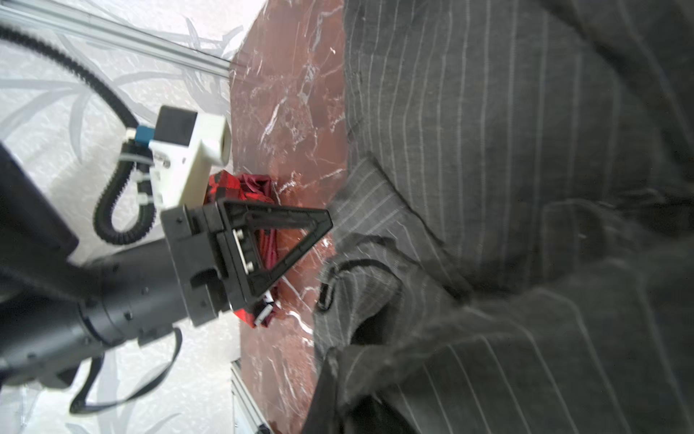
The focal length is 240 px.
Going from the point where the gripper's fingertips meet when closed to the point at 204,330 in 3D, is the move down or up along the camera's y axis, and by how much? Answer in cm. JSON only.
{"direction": "down", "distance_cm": 21.8}

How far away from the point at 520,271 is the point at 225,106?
71.7cm

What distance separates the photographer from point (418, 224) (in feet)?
0.560

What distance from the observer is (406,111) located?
159 millimetres

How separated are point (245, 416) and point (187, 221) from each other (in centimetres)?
63.4

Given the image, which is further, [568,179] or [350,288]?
[350,288]

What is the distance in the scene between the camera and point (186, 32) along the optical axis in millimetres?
518

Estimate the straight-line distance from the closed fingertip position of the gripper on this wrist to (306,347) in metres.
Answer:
0.280

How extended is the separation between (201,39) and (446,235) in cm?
65.7

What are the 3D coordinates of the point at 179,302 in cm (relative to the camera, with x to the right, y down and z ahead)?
(-10.0, 4.9, 15.4)

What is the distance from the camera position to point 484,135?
127 mm

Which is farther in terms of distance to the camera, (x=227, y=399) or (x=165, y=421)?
(x=227, y=399)

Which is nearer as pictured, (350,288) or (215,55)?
(350,288)

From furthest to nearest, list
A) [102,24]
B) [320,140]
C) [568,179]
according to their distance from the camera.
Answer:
[102,24]
[320,140]
[568,179]

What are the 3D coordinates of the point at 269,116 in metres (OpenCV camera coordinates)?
(-0.114, -0.159, 0.408)

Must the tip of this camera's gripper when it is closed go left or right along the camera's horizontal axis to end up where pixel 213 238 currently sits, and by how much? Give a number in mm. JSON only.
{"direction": "left", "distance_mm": 76}

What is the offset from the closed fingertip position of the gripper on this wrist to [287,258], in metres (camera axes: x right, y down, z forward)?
(-0.034, -0.025, 0.075)

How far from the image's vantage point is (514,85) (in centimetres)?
11.5

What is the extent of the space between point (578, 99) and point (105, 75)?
0.741m

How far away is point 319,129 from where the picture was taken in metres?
0.297

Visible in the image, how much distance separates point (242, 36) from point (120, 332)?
23.29 inches

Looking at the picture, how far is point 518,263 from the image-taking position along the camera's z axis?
130 millimetres

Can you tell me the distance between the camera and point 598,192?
103mm

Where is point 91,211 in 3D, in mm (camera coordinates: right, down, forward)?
(-503, -15, 497)

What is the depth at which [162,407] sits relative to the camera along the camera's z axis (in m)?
0.579

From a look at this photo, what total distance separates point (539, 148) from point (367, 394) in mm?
124

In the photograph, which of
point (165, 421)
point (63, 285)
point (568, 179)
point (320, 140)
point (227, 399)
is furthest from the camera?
point (227, 399)
